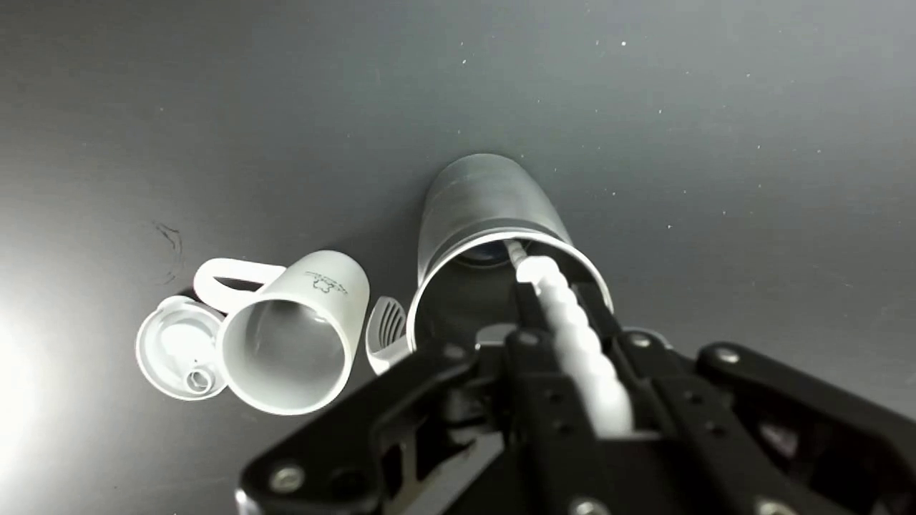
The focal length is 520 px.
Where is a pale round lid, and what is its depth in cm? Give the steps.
Location: (176, 335)
Opposite edges: (177, 296), (182, 399)
Span in pixels = sqrt((182 - 177)^2 + (399 - 296)^2) = 103 px
True span ≈ 9.3 cm
Depth = focal length * true span / span in pixels = 520 * 9.3 / 103 = 47.0 cm
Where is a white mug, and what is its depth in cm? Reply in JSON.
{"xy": [288, 337], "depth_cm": 41.1}
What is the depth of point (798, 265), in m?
0.453
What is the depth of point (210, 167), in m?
0.421
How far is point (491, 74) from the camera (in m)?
0.403
